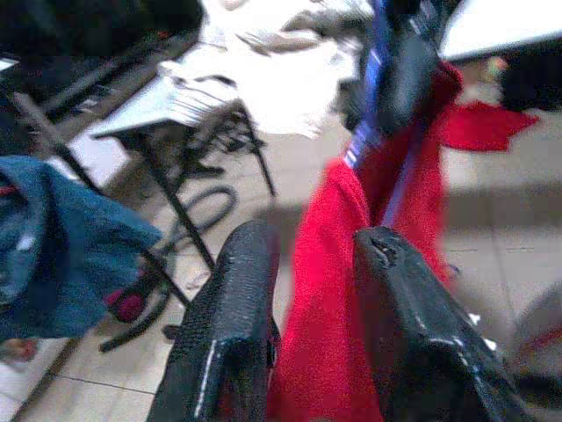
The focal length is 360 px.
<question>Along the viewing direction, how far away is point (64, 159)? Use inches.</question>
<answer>Measured from the camera, point (64, 159) is 27.7 inches away.</answer>
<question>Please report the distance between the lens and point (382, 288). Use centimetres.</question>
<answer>The distance from the camera to point (382, 288) is 7.0 centimetres.</answer>
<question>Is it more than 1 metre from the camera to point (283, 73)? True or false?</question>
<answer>False.</answer>
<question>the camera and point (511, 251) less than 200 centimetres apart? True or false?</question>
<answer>True.</answer>
